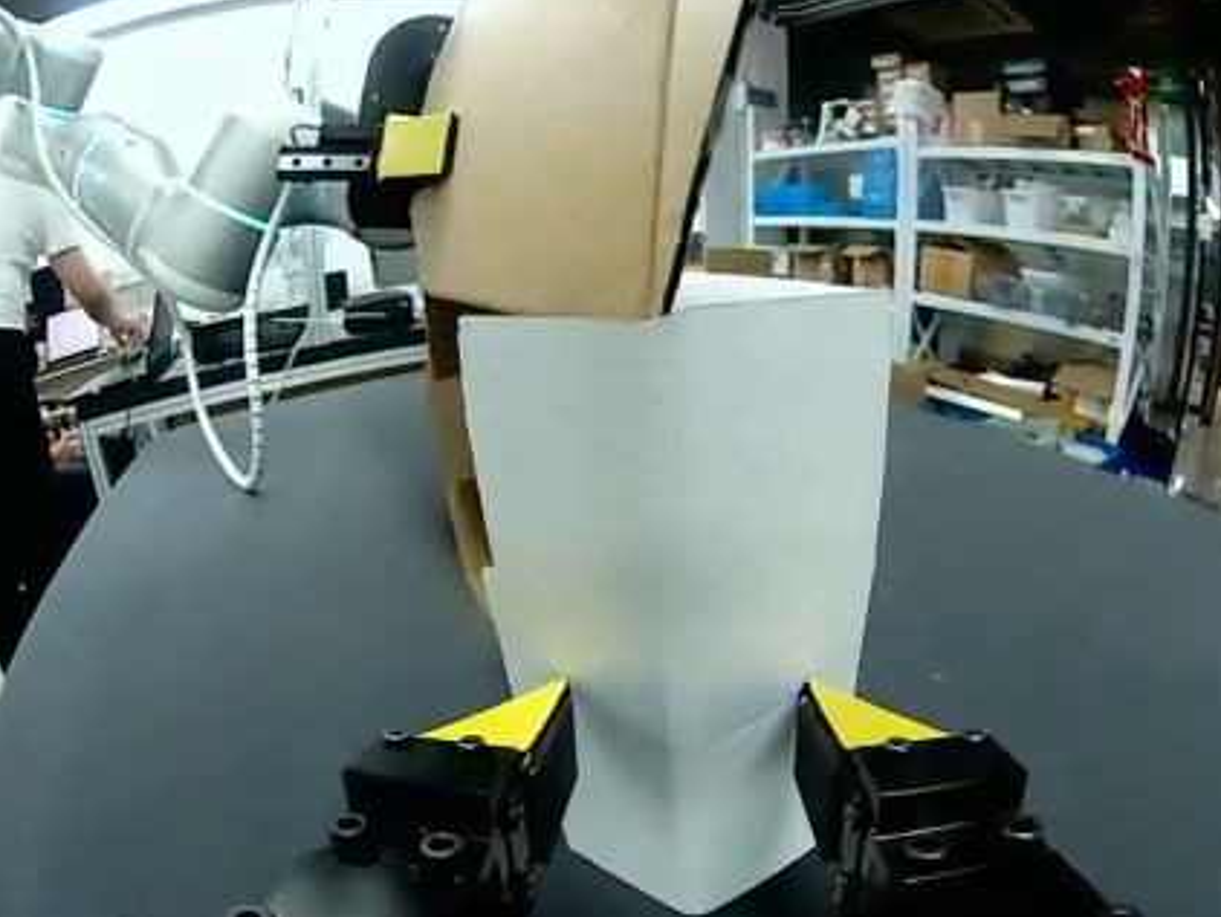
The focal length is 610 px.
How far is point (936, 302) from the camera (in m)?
2.56
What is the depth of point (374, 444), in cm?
44.7
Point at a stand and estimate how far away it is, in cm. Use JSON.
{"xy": [672, 562], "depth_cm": 8.5}
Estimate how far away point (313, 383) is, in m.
1.17
